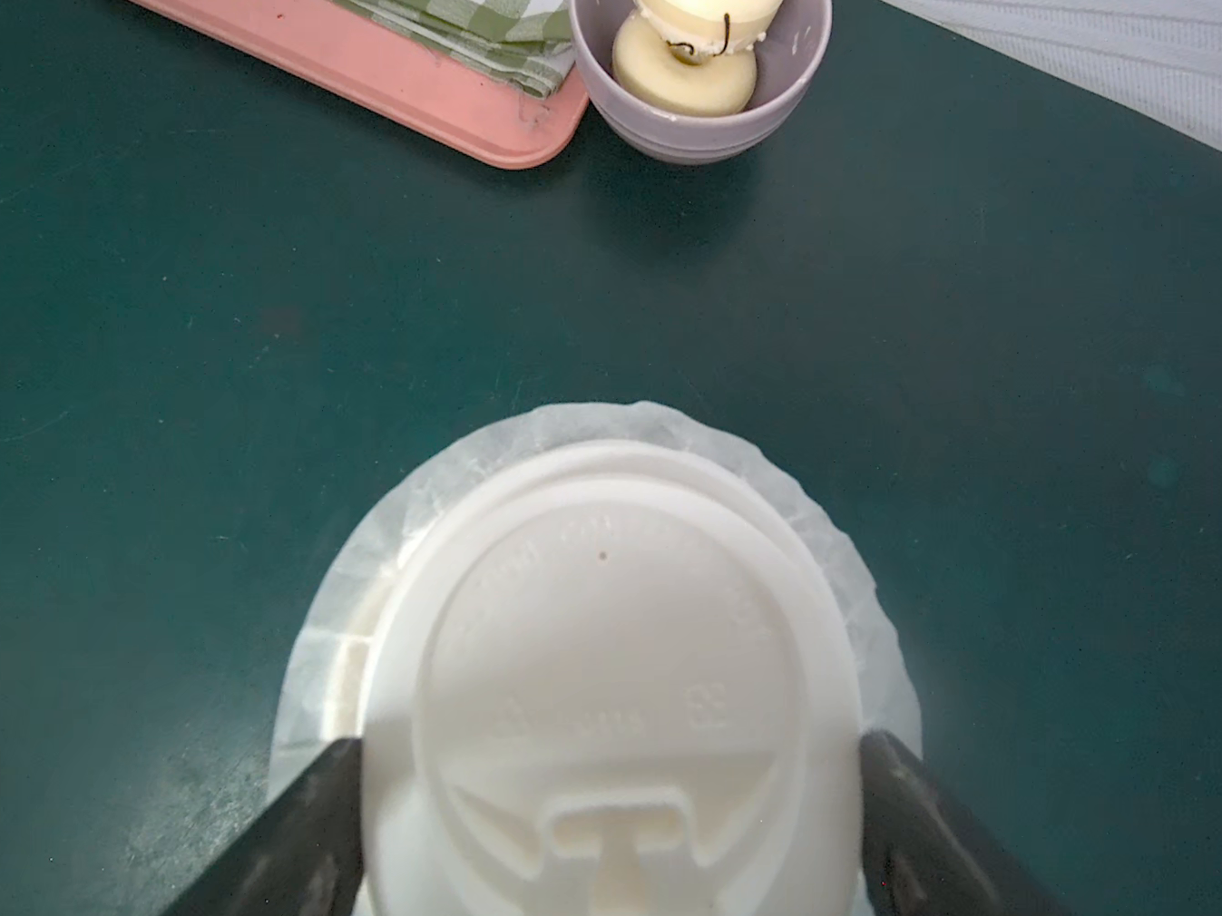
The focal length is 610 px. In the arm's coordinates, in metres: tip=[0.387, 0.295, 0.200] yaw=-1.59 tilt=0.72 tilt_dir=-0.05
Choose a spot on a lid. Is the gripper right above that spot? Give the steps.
Lid: at (606, 651)
Going straight down, the gripper lands at: (591, 781)
Gap right in the image ≈ 0.002 m
Gap up in the image ≈ 0.018 m
Image right, in the arm's axes = (cos(yaw), sin(yaw)) = (cos(-1.59), sin(-1.59)) = (-0.019, -1.000)
Image up, in the arm's axes = (-sin(yaw), cos(yaw)) = (1.000, -0.019)
Move = gap right × image right + gap up × image up = 0.002 × (-0.019, -1.000) + 0.018 × (1.000, -0.019) = (0.018, -0.002) m
Goal = tip + move = (0.387, 0.295) + (0.018, -0.002) = (0.405, 0.293) m
Length of the move = √(0.018² + (-0.002)²) = 0.018 m
Lined up (within 0.02 m)? 0.018 < 0.02, so yes
